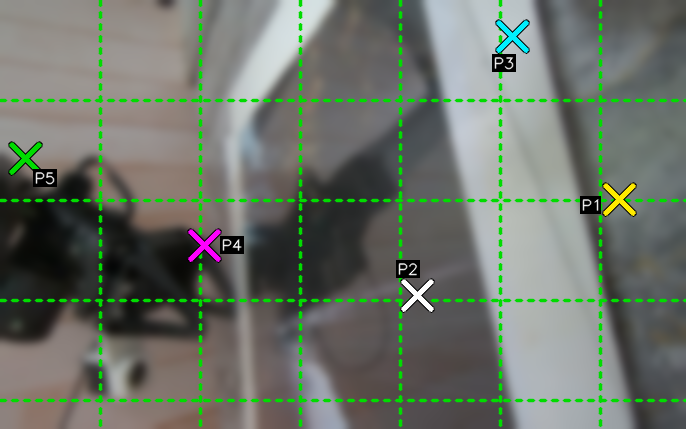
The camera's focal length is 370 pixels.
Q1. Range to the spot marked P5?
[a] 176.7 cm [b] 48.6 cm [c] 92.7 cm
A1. [b]

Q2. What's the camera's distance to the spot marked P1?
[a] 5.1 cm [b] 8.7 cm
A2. [b]

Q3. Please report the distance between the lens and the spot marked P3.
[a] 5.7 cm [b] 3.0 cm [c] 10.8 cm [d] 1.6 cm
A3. [c]

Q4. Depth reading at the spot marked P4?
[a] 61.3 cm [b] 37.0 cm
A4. [b]

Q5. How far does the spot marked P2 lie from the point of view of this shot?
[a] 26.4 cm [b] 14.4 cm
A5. [b]

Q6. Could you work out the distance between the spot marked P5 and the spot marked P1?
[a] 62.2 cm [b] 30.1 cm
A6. [a]

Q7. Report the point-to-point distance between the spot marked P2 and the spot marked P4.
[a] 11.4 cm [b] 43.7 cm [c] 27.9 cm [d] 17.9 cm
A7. [c]

